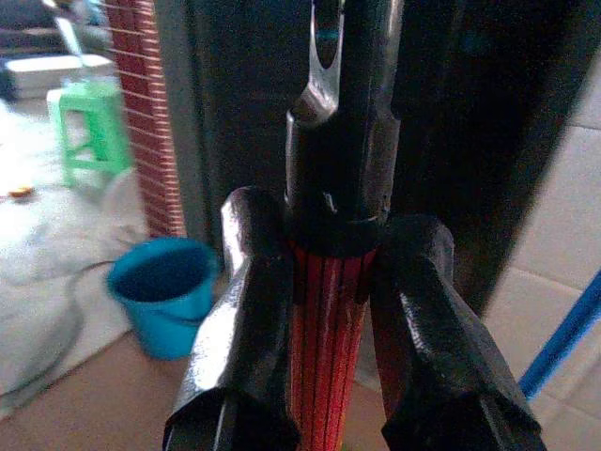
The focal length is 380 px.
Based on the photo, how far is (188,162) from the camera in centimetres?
112.2

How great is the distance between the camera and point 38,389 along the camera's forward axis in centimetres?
87.1

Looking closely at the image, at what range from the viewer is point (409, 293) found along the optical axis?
72 mm

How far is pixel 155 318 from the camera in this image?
2.940 ft

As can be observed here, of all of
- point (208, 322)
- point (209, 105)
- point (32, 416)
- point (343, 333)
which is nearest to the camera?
point (208, 322)

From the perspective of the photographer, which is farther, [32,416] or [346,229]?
[32,416]

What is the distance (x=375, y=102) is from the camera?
6.6 cm

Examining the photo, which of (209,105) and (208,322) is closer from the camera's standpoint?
(208,322)

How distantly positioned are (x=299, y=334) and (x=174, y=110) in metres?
1.040

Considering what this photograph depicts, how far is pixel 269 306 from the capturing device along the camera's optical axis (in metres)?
0.066

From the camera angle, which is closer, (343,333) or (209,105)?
(343,333)

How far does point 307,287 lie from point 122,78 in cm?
115.3

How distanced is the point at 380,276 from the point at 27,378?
1.091m

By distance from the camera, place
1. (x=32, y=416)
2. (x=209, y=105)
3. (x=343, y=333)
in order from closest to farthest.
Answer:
(x=343, y=333)
(x=32, y=416)
(x=209, y=105)

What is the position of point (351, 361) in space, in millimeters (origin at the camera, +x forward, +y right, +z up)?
(109, 14, -39)

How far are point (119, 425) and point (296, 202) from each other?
3.104 ft

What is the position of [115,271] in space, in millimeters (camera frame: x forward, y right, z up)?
(957, -467, -118)

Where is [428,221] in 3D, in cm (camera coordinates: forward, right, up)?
(10.1, 3.3, 0.1)

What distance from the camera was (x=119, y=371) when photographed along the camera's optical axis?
2.994ft

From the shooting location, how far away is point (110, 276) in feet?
3.054

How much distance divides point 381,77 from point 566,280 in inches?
31.04

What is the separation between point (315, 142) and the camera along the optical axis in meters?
0.071

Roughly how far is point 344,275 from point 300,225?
0.59 inches
